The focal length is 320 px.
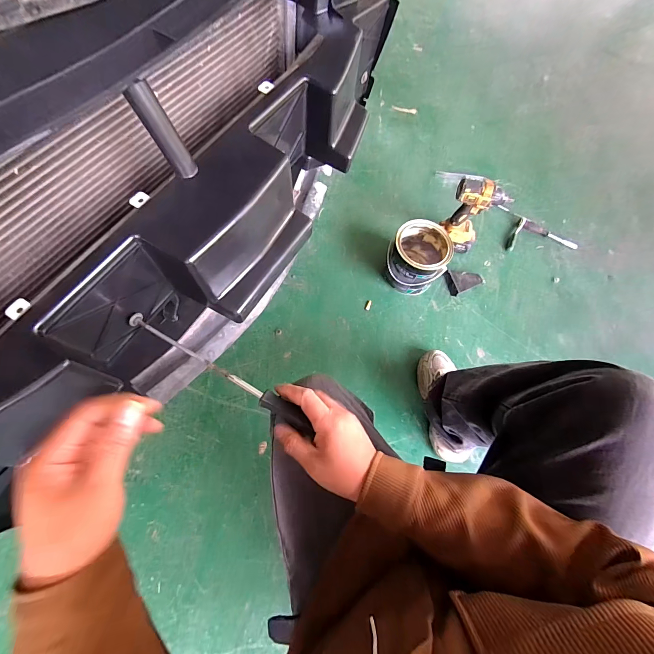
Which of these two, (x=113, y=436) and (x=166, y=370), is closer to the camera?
(x=113, y=436)

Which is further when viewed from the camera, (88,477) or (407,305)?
(407,305)

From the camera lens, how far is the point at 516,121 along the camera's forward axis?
1.308 metres

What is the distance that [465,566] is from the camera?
0.316 metres

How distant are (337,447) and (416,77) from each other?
157.9 cm

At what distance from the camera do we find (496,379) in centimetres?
58.4

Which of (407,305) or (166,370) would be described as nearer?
(166,370)

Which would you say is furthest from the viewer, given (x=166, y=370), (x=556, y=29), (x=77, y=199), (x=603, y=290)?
(x=556, y=29)

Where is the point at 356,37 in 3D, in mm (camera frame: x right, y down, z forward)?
(46, -445, 498)

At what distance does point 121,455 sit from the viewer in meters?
0.269

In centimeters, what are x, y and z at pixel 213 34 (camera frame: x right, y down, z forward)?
(-15.9, -41.2, 45.5)

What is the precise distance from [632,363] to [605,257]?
15.00 inches

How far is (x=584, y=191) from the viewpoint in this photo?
1.176m

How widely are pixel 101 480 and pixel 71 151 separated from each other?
1.243 feet

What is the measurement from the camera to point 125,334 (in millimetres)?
436

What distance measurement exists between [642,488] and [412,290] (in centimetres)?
69.0

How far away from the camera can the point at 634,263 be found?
1089 mm

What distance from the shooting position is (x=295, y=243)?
0.500 m

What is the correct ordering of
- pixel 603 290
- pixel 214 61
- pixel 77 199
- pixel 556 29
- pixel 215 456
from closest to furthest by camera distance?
pixel 77 199, pixel 214 61, pixel 215 456, pixel 603 290, pixel 556 29

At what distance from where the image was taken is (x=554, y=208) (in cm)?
112.7

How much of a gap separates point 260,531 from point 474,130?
5.026 feet

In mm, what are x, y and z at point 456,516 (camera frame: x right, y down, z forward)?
(131, 192, 328)

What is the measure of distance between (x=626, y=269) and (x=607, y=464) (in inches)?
41.59
